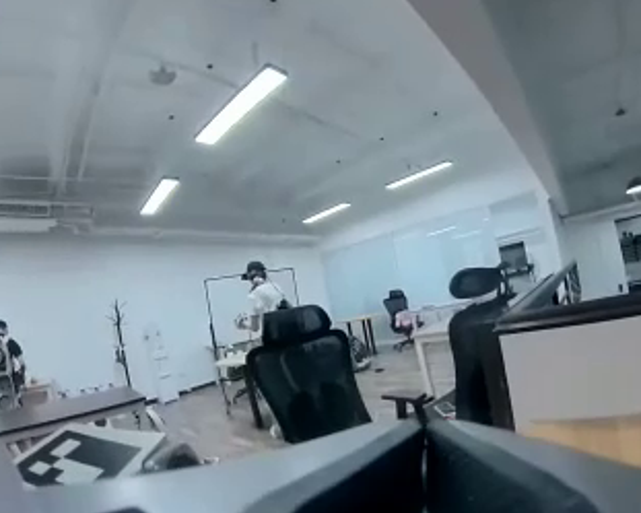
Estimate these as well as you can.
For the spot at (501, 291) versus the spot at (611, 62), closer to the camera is the spot at (501, 291).
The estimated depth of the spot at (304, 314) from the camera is 1.57 meters.
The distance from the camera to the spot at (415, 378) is 3.53 meters.
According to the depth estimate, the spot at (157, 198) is 4.02 meters from the camera.
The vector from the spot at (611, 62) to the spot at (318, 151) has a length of 4.54 meters.
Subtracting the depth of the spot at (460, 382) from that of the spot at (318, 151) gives 4.02 meters.
